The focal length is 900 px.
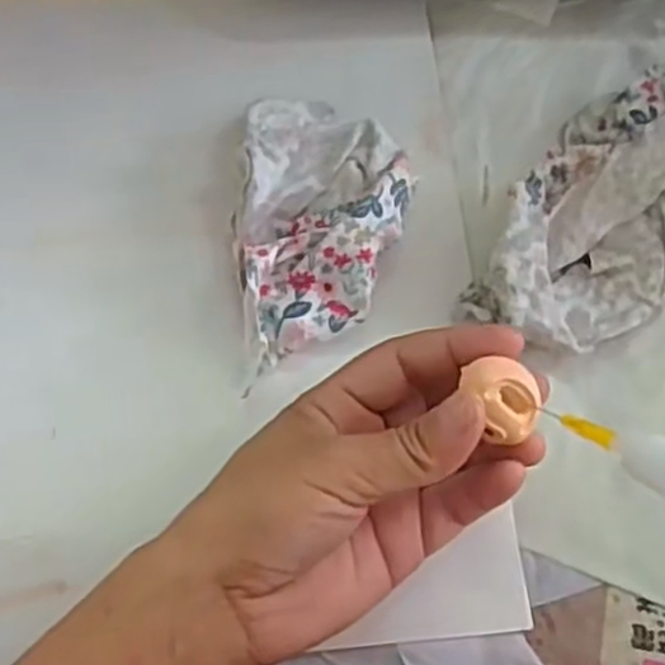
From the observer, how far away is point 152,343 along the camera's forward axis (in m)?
0.38

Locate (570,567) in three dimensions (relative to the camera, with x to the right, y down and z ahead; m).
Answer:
(0.090, 0.090, 0.350)

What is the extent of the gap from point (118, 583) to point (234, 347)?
11.5 centimetres

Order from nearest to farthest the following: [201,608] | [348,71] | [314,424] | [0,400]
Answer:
[201,608]
[314,424]
[0,400]
[348,71]

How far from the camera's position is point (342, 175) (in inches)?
15.13

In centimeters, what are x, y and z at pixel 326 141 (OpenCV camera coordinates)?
(-0.3, -8.4, 39.8)

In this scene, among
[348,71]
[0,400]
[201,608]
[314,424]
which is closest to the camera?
[201,608]

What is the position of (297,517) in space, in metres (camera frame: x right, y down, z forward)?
(-0.011, 0.058, 0.283)

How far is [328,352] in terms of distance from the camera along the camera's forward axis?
372 mm

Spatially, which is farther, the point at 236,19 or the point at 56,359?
the point at 236,19

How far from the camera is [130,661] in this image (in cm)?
28.5

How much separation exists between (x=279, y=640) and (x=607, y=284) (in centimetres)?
19.9

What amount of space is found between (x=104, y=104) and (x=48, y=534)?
19.6cm

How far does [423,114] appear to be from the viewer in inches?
16.22

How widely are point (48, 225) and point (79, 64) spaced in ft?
0.27

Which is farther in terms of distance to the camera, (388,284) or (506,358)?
(388,284)

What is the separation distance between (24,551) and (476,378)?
184 mm

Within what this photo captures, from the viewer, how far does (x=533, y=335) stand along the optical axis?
0.36 meters

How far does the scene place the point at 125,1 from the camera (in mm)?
428

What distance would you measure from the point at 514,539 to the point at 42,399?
0.638 ft

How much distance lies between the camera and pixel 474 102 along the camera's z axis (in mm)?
418

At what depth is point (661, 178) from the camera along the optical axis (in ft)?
1.26

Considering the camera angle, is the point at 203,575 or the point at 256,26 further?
the point at 256,26
